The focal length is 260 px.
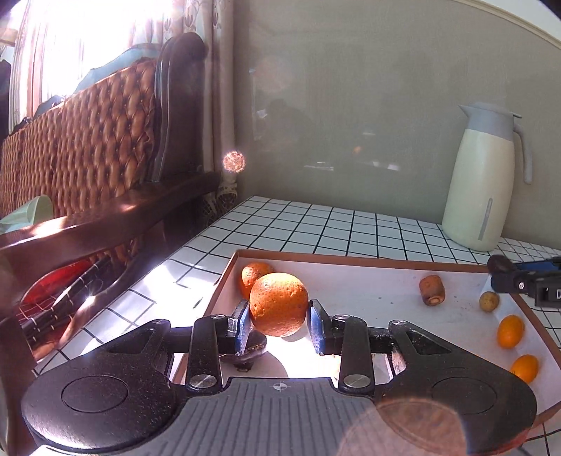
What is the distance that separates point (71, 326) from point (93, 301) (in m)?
0.066

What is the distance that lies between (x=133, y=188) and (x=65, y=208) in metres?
0.345

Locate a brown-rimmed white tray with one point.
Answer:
[368,257]

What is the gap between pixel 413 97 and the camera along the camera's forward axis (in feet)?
1.444

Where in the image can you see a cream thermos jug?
(487, 179)

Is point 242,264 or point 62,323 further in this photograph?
point 62,323

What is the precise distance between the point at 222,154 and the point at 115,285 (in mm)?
376

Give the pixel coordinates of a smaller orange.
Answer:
(251, 275)

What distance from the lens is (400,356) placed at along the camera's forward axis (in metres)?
0.071

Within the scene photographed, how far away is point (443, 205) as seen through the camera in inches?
20.05

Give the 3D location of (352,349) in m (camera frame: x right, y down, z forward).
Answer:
(0.023, 0.035, 0.077)

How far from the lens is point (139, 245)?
47.9cm

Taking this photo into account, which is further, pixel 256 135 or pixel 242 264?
pixel 256 135

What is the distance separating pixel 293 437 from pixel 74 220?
1.198 ft

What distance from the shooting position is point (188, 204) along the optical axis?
0.540 meters

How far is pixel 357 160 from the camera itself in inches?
21.30

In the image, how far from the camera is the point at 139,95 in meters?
0.432

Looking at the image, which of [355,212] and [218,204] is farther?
[218,204]

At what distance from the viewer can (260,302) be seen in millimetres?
137

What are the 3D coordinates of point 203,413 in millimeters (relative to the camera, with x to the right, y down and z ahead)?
(-17, 39, 49)

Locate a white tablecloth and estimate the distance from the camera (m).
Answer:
(315, 228), 0.461 m

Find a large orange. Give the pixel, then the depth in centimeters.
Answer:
(278, 303), 13.5 centimeters

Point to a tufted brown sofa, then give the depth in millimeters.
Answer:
(81, 147), 509 millimeters
